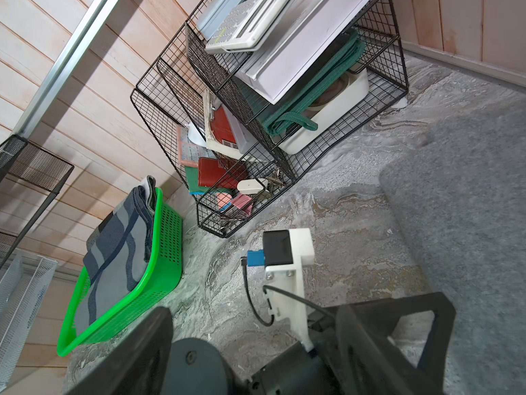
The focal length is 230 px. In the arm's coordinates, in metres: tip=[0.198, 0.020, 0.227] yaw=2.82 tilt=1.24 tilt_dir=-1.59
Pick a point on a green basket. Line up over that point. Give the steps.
Green basket: pixel (162, 255)
Where the gripper would land: (403, 356)
Gap right in the picture: about -0.385 m
Gap up in the picture: about 0.173 m
Picture right, in the arm's axes = (cos(yaw), sin(yaw)) = (cos(2.82), sin(2.82)) = (-0.949, 0.316)
Picture up, in the arm's axes = (-sin(yaw), cos(yaw)) = (-0.316, -0.949)
Move = gap right * picture right + gap up * picture up = -0.385 * (-0.949, 0.316) + 0.173 * (-0.316, -0.949) = (0.311, -0.286) m
Goal = tip + move = (0.198, 0.020) + (0.311, -0.286) = (0.509, -0.266) m
Length of the move = sqrt(0.311^2 + (-0.286)^2) = 0.423 m
Lined up before the move (within 0.02 m)? 0.423 >= 0.02, so no
